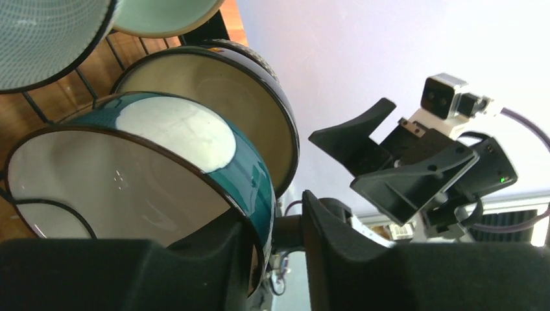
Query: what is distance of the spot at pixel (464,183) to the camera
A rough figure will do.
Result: Close to 35cm.
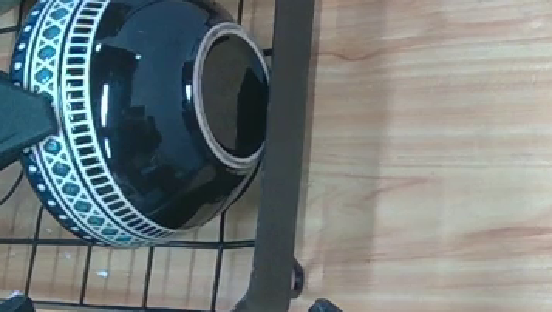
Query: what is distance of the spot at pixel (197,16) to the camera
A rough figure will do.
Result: Close to 24cm.
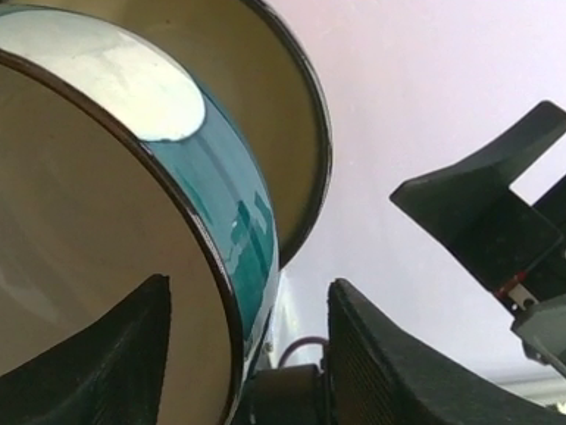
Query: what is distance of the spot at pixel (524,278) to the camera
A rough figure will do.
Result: Close to 35cm.
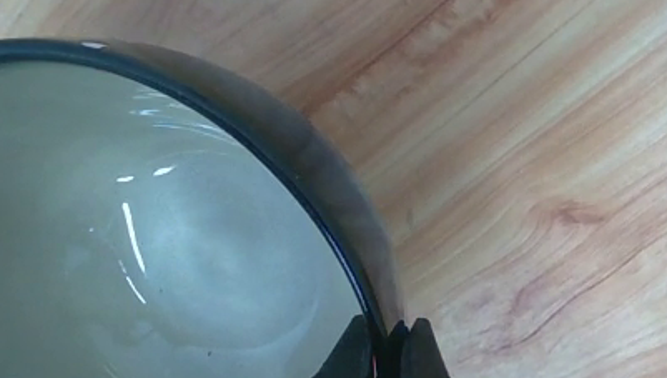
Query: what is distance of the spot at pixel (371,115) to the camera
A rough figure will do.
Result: Close to 20cm.
